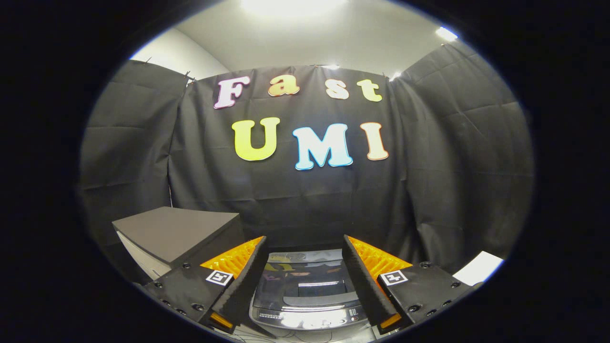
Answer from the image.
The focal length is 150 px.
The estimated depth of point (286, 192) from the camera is 811 millimeters.
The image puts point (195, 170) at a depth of 734 millimeters.
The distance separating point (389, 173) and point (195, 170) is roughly 1152 millimeters.
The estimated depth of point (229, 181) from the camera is 791 millimeters.
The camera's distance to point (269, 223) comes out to 805 millimeters.
